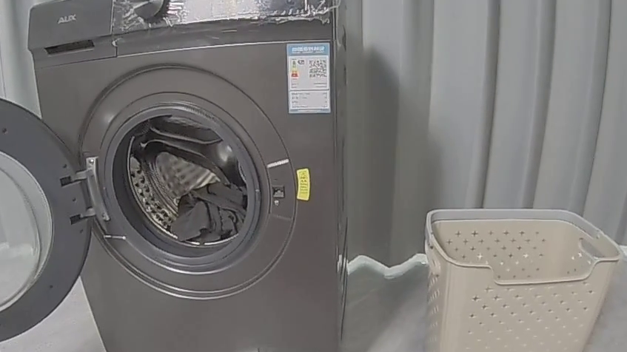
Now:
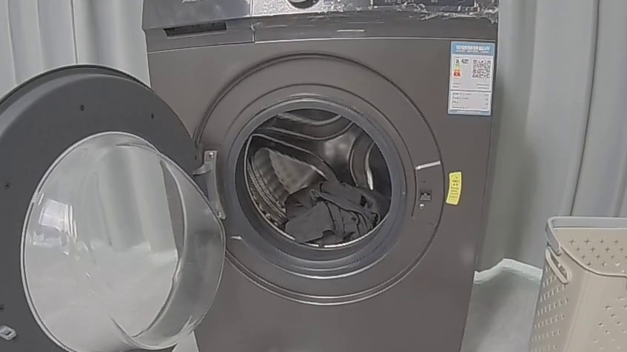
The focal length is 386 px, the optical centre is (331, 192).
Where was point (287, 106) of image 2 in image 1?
[150, 113]
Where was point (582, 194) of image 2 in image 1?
[490, 187]
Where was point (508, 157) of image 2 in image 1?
[410, 153]
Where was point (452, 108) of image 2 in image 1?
[293, 107]
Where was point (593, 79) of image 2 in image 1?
[494, 73]
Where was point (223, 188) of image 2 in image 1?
[104, 192]
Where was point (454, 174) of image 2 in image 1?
[302, 171]
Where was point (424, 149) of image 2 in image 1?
[272, 148]
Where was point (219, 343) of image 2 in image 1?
[120, 338]
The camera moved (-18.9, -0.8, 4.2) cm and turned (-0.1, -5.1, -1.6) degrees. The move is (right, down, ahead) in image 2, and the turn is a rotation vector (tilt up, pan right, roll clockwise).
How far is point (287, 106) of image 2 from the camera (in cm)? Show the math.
Match in image 1: (150, 113)
Lens distortion: too large to triangulate
Estimated depth ≈ 62.3 cm
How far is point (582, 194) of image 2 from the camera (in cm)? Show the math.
Match in image 1: (490, 187)
Lens distortion: too large to triangulate
Estimated depth ≈ 112.2 cm
